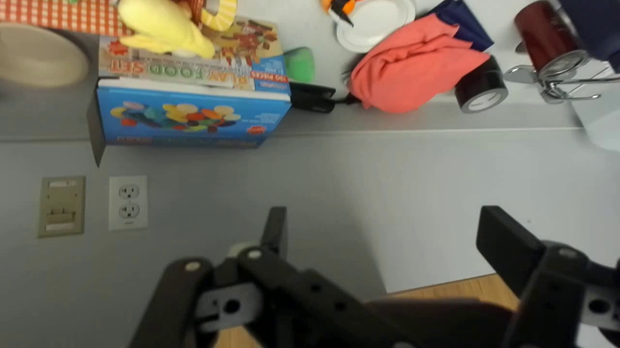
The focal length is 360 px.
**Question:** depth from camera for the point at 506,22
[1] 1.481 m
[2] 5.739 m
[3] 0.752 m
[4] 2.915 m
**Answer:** 3

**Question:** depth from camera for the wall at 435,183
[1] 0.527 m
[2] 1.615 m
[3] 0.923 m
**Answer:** 3

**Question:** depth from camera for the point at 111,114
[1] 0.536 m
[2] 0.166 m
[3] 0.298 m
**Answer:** 1

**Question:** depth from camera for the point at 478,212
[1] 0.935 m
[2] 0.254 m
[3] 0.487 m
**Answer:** 1

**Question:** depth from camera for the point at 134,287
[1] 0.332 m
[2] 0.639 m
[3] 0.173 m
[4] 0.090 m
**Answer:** 2

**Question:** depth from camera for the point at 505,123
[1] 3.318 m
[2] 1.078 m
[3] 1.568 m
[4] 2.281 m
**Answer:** 2

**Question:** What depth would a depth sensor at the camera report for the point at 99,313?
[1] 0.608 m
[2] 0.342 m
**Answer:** 1

